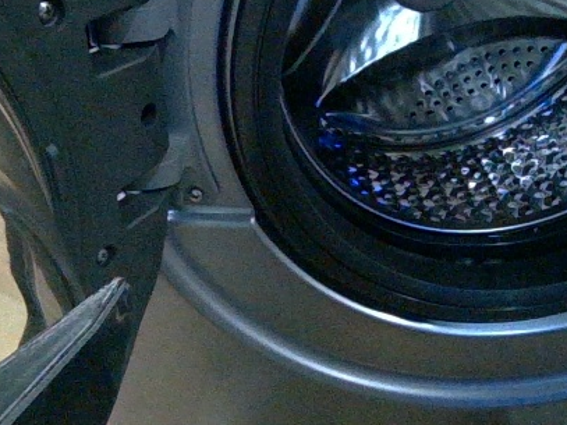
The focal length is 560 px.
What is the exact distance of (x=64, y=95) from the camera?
0.751ft

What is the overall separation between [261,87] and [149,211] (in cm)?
9.6

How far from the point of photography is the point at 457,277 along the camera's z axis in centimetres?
46.1

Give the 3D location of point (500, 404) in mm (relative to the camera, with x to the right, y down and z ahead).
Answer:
(181, 160, 459)

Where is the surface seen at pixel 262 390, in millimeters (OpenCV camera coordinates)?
(-17, 150, 472)

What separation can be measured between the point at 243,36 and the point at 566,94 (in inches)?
20.77

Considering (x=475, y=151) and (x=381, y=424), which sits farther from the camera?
(x=475, y=151)

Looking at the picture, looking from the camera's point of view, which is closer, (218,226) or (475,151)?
(218,226)

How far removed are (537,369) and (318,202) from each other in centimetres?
23.5

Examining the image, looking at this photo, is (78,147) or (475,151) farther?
(475,151)

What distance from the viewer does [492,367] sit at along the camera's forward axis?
0.45 m

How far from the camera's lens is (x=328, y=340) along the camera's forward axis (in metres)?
0.44

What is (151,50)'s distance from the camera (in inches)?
11.02

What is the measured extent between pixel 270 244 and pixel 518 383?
0.25m

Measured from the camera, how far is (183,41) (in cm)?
30.0

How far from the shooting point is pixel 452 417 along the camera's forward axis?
48.7 centimetres

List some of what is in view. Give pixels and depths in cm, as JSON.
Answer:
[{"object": "porthole", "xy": [484, 135], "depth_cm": 68.5}, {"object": "open door", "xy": [25, 66], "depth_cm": 20.6}]

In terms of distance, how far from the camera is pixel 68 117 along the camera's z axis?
0.770ft
